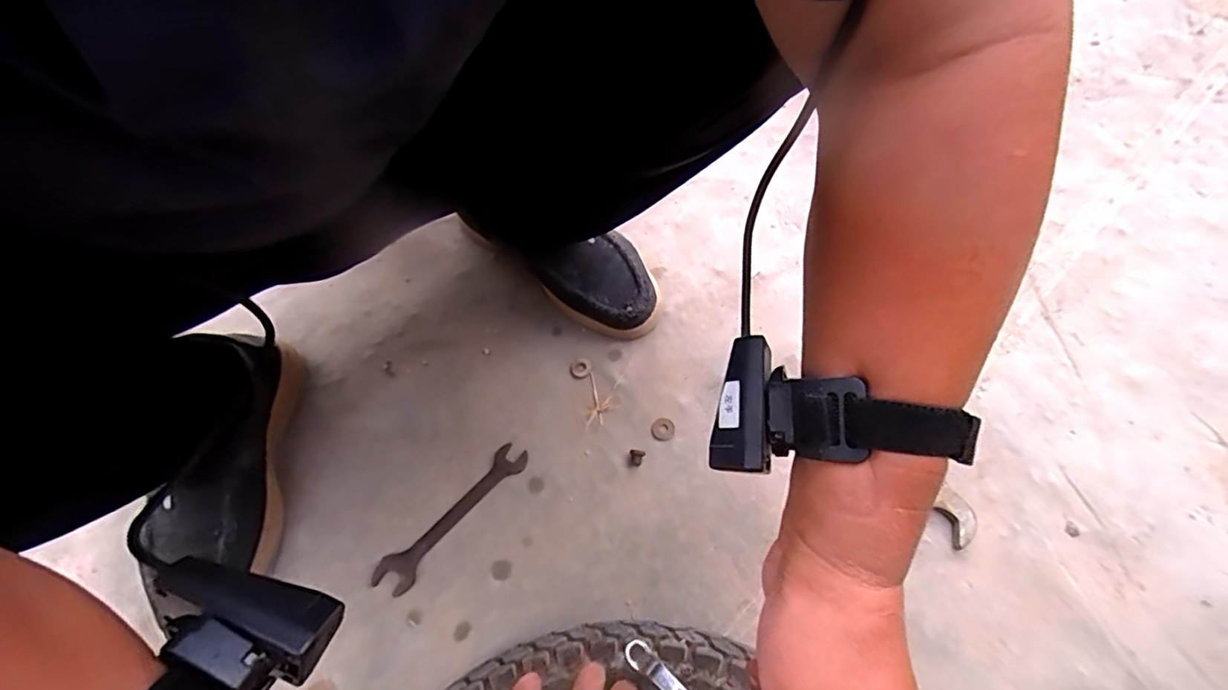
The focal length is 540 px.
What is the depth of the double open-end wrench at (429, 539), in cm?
49.6
